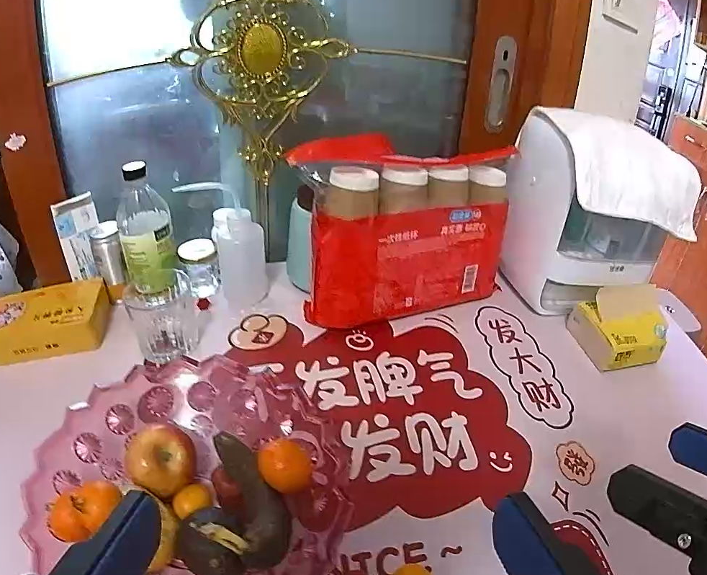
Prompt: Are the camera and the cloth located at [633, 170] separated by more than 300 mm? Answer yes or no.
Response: yes

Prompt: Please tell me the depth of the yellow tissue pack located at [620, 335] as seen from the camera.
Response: Estimated at 526 mm.

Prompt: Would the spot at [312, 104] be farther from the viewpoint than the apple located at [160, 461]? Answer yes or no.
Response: yes

